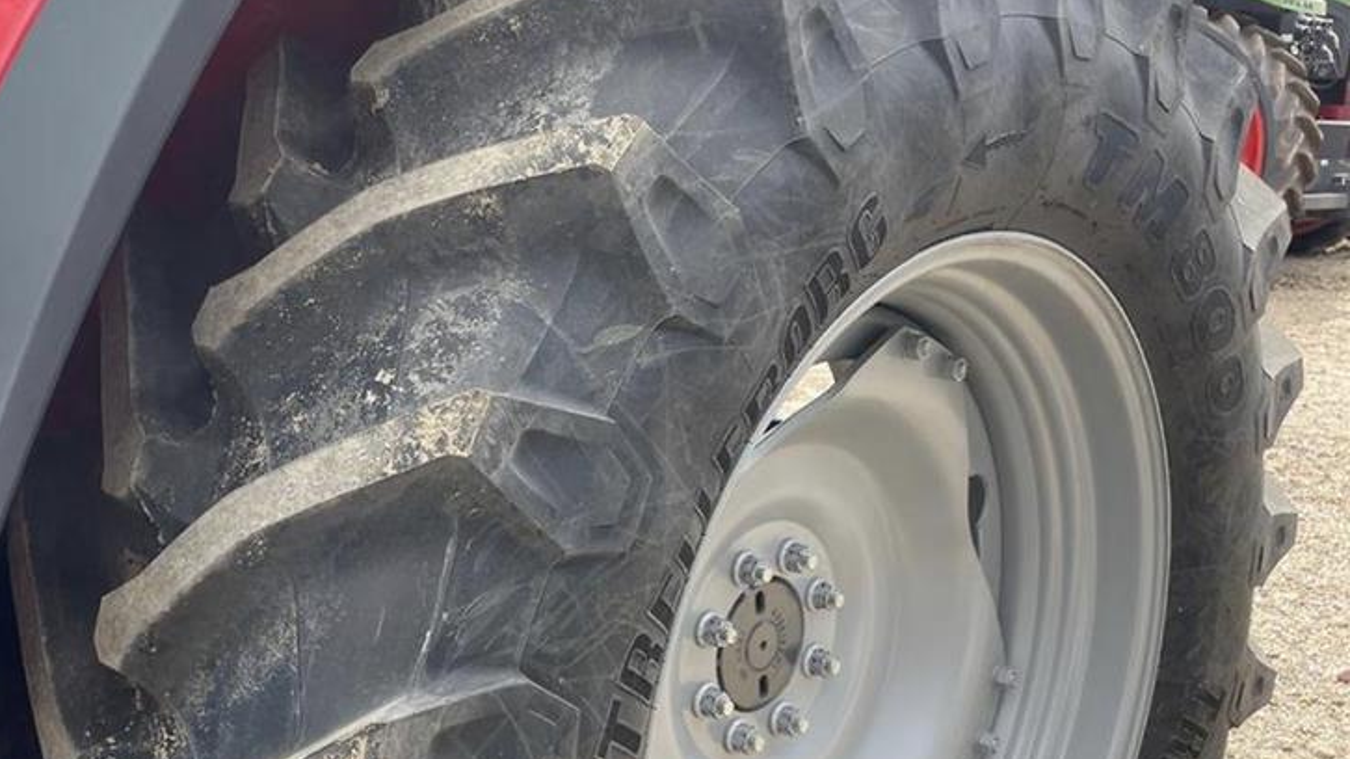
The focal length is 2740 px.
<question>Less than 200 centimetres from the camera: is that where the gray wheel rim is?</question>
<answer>No</answer>
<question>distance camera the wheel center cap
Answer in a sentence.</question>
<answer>The camera is 260 centimetres from the wheel center cap.</answer>
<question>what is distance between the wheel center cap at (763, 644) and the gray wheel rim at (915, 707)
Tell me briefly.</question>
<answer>Just about 25 centimetres.</answer>
